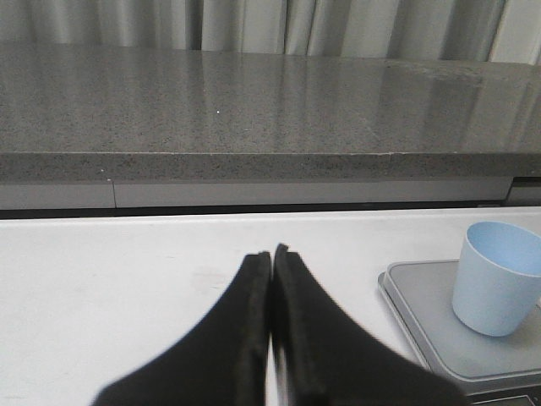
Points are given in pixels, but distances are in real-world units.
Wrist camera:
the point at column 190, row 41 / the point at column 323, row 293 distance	1086mm
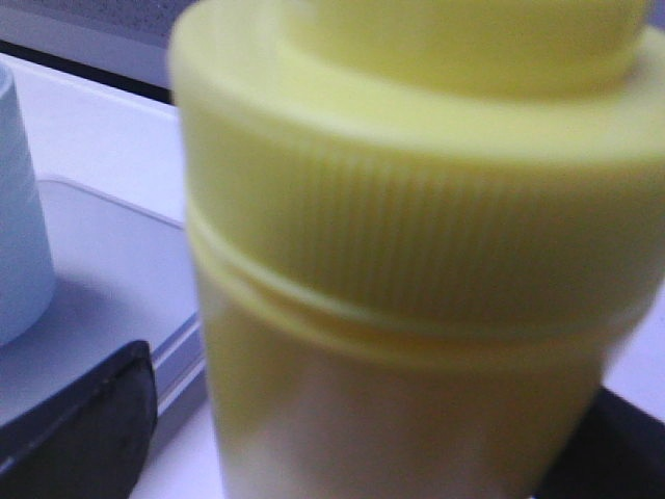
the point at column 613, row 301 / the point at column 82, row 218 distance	213mm
